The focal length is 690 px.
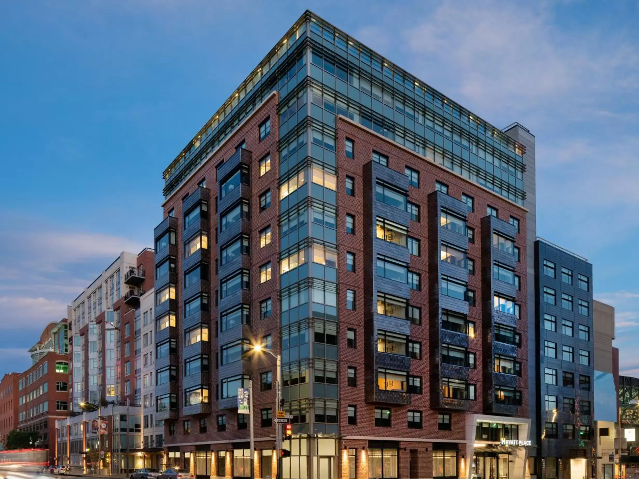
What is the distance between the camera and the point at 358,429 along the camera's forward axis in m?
61.0

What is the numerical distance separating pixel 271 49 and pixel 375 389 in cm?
3543

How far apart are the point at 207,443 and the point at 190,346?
36.4ft

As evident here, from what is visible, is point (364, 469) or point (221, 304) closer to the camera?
point (364, 469)

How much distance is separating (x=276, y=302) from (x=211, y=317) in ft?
49.9

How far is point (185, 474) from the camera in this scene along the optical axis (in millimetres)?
67031

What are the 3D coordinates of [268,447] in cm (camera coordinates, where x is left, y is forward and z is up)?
(479, 6370, -1941)

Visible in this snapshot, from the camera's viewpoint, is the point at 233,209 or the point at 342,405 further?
the point at 233,209

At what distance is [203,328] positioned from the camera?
77596 mm

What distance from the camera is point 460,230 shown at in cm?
7685

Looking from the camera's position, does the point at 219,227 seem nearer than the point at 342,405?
No

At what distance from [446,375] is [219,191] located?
31.8 metres

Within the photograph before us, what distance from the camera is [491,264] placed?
7894 cm

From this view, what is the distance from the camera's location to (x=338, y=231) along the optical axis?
6356 centimetres

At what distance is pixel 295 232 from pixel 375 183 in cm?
956

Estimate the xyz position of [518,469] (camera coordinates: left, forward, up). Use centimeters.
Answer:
(-2275, 7913, -2629)

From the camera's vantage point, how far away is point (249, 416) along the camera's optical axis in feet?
223

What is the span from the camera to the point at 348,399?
60.9 metres

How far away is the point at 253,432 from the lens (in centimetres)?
6106

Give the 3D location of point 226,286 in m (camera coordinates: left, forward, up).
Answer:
(9.98, 73.68, -5.01)

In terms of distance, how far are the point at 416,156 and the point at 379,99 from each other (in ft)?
24.7
